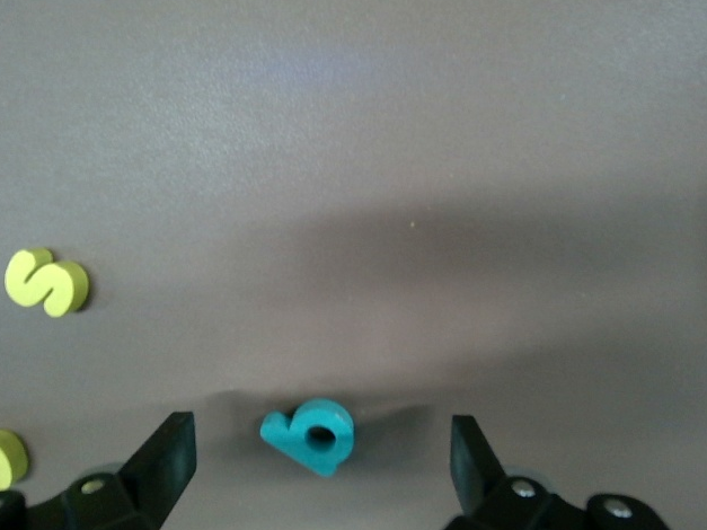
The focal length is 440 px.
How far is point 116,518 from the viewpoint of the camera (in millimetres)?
95

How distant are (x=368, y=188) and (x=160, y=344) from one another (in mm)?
95

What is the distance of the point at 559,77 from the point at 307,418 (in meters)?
0.143

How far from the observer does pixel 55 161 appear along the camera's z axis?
0.151 meters

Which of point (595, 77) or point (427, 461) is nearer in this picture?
point (595, 77)

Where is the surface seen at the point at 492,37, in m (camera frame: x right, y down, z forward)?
(0.044, -0.072, 0.137)

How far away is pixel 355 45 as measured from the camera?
0.139 m

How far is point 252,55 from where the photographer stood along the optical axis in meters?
0.141

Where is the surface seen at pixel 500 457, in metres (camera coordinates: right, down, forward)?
(0.055, 0.073, 0.163)

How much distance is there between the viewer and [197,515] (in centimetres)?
17.5

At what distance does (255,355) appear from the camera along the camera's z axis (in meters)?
0.161

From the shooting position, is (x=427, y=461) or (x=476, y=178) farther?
(x=427, y=461)

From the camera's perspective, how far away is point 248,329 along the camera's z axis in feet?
0.521

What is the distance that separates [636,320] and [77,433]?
0.703 ft

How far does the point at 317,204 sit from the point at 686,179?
4.81 inches

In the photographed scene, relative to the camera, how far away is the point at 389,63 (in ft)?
0.459

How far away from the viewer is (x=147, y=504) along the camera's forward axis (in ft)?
0.379

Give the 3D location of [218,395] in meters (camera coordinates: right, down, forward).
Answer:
(-0.051, 0.049, 0.164)

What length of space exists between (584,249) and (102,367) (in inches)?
7.11

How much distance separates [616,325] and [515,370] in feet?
0.125

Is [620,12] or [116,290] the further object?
[116,290]
